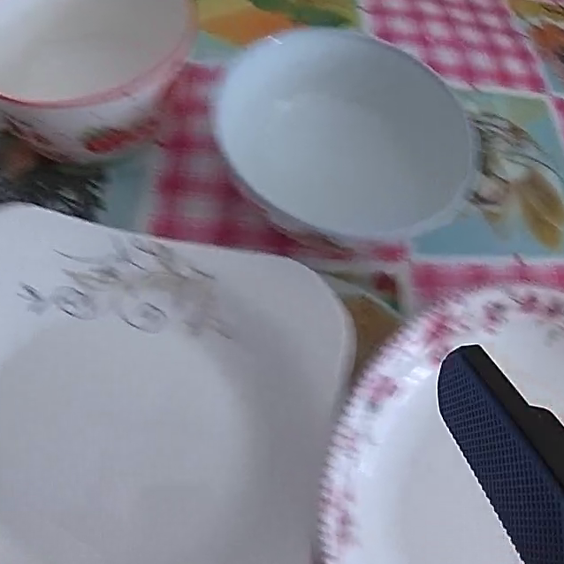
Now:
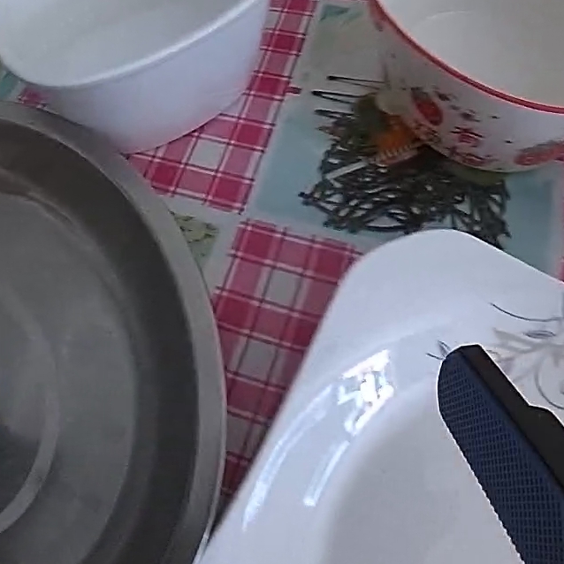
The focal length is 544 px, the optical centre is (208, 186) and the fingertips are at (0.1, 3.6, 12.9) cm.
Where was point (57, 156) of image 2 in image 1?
out of view
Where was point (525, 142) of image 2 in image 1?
[72, 133]
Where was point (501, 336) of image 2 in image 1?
[73, 276]
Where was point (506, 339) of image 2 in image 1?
[78, 277]
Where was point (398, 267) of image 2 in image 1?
out of view
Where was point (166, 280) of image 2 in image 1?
out of view
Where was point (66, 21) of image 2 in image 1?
out of view
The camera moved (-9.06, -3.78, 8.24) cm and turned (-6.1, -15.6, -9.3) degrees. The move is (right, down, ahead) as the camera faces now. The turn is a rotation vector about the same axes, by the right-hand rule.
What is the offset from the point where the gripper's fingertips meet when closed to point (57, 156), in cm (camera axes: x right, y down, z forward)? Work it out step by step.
Match in image 1: out of view, so can't triangulate
Estimated depth ≈ 19.3 cm
Right of the camera = (x − centre x) × depth / focal length = (57 − 208) × 19.3 / 544 = -5.4 cm
Down from the camera = (y − centre y) × depth / focal length = (156 − 186) × 19.3 / 544 = -1.1 cm
From the fingertips = (right, down, depth) − fingertips = (-5.4, -1.1, 19.3) − (0.1, 3.6, 12.9) = (-5.5, -4.7, 6.4) cm
Would closing now pinch that exact spot? no
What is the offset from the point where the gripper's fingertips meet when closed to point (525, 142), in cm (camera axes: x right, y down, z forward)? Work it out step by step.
Match in image 1: (72, 133)
Lens distortion: too large to triangulate
Estimated depth ≈ 15.4 cm
Right of the camera ≈ 10.3 cm
Down from the camera ≈ -1.4 cm
From the fingertips = (right, down, depth) − fingertips = (10.3, -1.4, 15.4) − (0.1, 3.6, 12.9) = (10.2, -5.0, 2.5) cm
Would closing now pinch that exact spot? no
